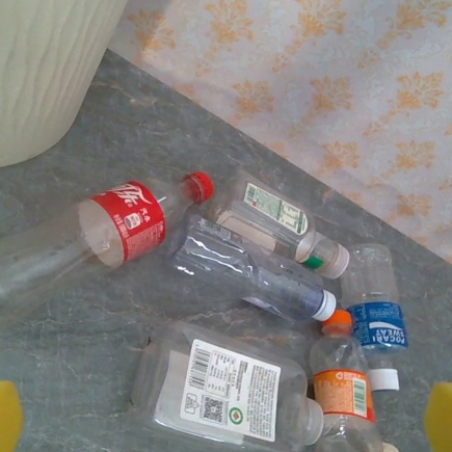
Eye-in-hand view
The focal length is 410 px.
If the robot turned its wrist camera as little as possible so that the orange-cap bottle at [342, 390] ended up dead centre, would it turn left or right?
right
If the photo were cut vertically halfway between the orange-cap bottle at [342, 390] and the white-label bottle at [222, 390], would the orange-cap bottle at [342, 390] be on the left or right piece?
right
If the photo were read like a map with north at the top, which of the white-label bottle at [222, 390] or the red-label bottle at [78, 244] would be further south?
the white-label bottle
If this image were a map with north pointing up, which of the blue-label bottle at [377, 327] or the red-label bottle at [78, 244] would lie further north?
the red-label bottle
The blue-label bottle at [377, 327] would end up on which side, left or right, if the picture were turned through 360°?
right
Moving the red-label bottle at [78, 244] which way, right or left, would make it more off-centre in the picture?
left
